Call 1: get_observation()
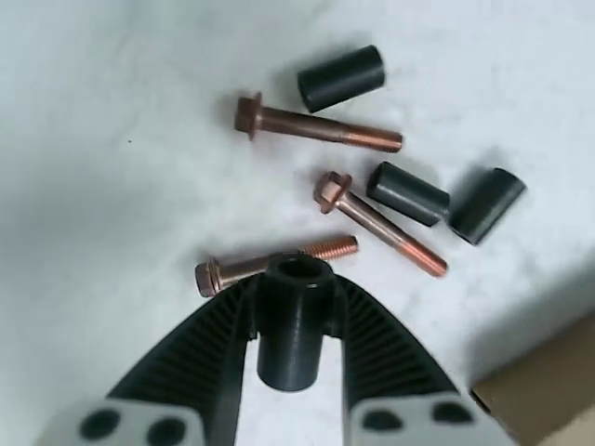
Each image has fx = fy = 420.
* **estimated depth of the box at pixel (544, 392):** 189 mm
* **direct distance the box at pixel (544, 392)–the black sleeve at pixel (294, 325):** 138 mm
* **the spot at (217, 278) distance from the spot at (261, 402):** 73 mm
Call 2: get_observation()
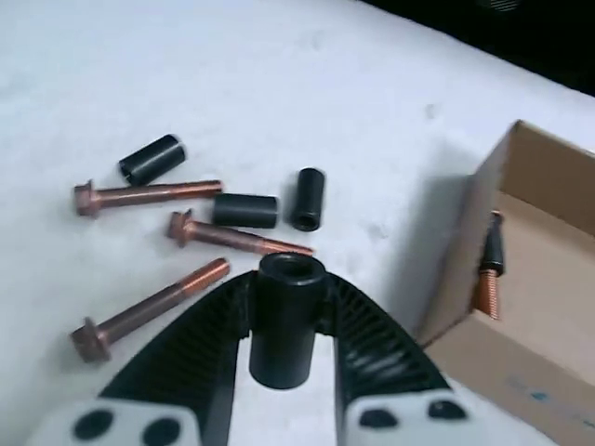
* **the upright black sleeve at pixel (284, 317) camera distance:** 123 mm
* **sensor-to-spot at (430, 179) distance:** 275 mm
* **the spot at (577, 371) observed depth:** 158 mm
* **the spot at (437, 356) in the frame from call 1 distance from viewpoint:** 211 mm
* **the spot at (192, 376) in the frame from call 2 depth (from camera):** 87 mm
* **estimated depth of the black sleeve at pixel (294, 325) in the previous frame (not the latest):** 122 mm
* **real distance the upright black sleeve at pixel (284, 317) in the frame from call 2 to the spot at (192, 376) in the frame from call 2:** 40 mm
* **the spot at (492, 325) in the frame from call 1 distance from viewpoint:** 210 mm
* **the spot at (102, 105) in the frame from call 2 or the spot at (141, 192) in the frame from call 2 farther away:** the spot at (102, 105) in the frame from call 2
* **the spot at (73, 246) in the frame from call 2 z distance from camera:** 199 mm
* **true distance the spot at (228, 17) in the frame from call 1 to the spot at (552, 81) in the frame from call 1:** 143 mm
